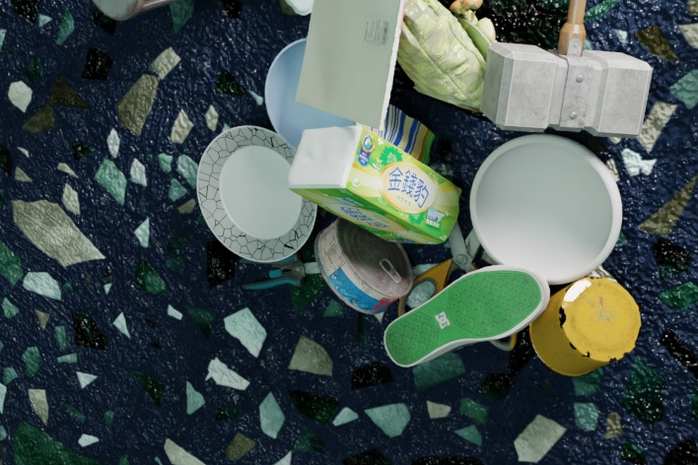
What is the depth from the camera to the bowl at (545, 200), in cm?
105.8
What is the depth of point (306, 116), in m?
1.11
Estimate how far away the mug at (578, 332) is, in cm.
103.3
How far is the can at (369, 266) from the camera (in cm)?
114.4
